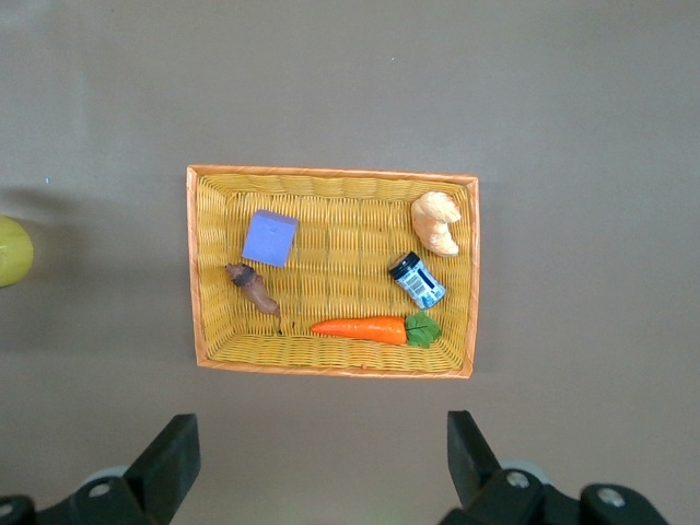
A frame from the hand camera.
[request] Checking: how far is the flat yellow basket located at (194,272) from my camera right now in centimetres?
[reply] 58.1
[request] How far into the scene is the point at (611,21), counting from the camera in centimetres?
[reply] 59.5
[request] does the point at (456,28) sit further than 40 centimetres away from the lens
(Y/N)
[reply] Y.
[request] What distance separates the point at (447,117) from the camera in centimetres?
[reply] 61.5
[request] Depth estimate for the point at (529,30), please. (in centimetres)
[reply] 59.8
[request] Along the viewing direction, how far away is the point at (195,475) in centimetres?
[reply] 14.5
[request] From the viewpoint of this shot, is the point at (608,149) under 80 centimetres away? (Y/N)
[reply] Y.
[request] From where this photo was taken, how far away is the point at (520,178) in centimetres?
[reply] 62.4
